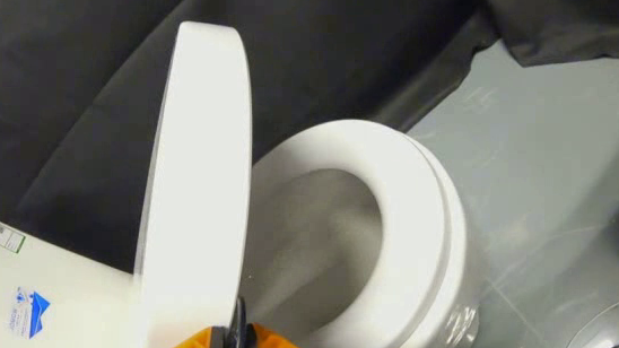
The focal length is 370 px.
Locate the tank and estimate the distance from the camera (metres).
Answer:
[10,327], 0.293 metres

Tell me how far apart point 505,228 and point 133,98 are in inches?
29.77

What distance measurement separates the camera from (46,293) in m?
0.36

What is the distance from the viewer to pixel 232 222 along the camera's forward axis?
5.28 inches

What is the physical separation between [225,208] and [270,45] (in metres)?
0.62

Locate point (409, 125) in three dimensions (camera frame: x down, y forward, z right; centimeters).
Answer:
(-13.5, 89.7, 25.3)

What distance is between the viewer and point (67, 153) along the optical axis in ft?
2.06

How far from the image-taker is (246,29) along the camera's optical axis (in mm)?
643

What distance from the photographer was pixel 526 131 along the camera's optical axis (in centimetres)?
70.6

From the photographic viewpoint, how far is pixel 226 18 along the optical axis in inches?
24.34

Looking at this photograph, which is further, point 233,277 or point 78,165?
point 78,165

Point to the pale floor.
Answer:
(558, 157)

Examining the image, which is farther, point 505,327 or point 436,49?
point 436,49

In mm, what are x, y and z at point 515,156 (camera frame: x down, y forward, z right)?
(-44, 696, 441)

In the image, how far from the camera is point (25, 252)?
378 mm

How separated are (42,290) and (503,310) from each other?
719 mm

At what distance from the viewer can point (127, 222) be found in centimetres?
76.0

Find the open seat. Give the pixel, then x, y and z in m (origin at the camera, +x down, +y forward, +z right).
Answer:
(400, 236), at (0.056, 0.285, 0.074)

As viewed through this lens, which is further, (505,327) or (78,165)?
(78,165)

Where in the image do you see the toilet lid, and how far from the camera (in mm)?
(197, 180), 134 mm

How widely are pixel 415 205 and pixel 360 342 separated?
0.13 m
